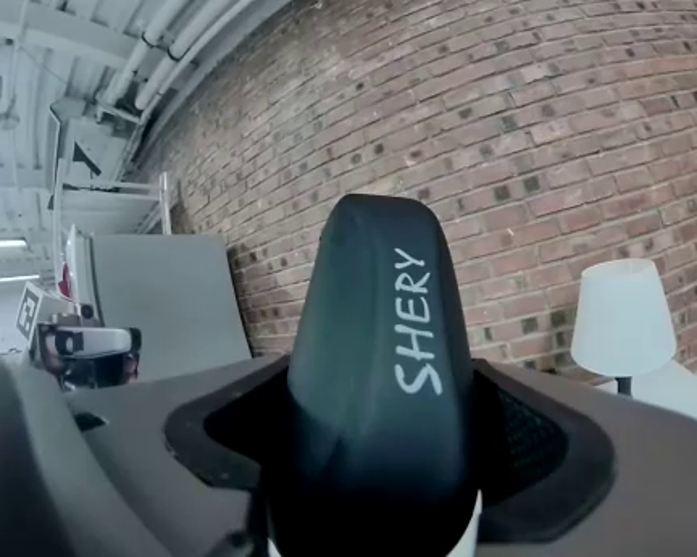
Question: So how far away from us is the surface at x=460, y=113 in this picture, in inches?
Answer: 20.8 inches.

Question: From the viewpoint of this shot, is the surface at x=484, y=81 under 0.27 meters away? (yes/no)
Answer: no

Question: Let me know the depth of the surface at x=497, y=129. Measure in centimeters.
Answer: 48.8 centimeters.

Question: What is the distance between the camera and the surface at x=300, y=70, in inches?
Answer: Looks like 30.1 inches.

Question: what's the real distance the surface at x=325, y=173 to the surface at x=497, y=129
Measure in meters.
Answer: About 0.551 meters, straight-line.

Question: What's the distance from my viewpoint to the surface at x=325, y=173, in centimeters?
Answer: It's roughly 77.0 centimeters from the lens.

